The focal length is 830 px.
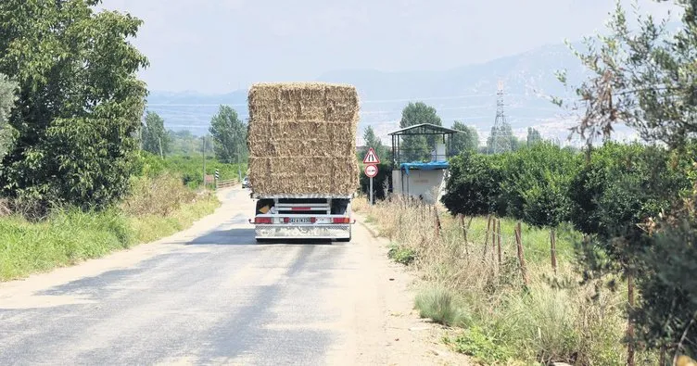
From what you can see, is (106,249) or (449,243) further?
(106,249)

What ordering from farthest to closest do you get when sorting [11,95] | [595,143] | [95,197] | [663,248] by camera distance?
[95,197]
[11,95]
[595,143]
[663,248]

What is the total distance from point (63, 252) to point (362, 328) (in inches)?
382

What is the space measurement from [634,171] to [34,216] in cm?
1761

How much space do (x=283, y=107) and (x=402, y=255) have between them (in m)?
6.19

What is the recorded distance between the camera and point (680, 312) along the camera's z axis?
4.29m

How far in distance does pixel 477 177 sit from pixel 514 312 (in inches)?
1164

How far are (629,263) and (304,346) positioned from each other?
4387 millimetres

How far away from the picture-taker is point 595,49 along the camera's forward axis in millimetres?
4832

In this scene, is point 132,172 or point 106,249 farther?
point 132,172

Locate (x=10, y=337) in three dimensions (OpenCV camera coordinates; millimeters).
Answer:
(-3626, 1661, 8961)

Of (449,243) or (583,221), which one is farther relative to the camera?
(583,221)

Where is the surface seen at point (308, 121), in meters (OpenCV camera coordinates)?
(-1.07, -1.63, 22.22)

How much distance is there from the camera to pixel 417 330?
9836 mm

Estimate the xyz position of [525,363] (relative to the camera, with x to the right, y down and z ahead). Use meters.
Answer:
(1.78, 1.82, 8.41)

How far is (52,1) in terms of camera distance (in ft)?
72.1

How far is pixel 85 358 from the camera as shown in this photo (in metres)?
7.97

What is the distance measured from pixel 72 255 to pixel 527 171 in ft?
63.2

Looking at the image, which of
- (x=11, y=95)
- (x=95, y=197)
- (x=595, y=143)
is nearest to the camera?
(x=595, y=143)

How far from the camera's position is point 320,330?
9.60m

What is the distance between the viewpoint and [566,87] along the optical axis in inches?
205

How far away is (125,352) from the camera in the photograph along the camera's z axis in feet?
26.9

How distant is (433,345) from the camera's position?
8.95 meters
